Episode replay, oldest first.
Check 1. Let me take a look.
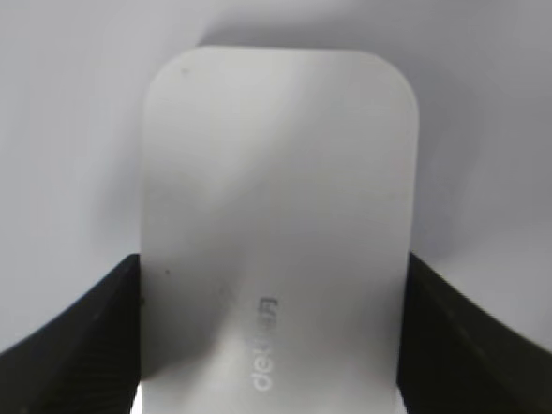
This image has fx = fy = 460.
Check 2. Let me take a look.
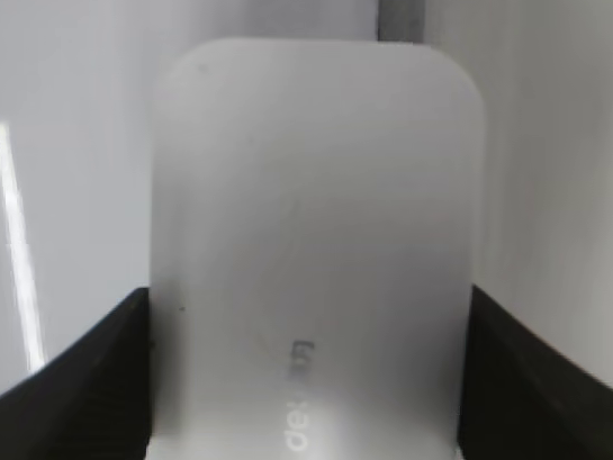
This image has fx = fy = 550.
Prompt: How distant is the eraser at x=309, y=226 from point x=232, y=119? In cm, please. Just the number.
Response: 2.5

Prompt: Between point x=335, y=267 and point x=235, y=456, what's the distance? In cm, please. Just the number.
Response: 4.3

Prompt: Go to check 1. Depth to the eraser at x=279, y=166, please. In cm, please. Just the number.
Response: 10.2

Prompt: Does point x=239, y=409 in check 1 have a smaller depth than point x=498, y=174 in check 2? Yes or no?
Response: Yes.

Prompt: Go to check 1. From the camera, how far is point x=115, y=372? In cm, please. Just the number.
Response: 9.3

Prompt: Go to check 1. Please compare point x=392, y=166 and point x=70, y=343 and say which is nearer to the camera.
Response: point x=70, y=343

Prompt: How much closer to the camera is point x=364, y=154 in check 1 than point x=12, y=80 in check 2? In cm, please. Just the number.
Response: 9.0

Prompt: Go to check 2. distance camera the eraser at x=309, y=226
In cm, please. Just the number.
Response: 10.4

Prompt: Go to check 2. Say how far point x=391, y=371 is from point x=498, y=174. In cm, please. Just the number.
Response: 10.4

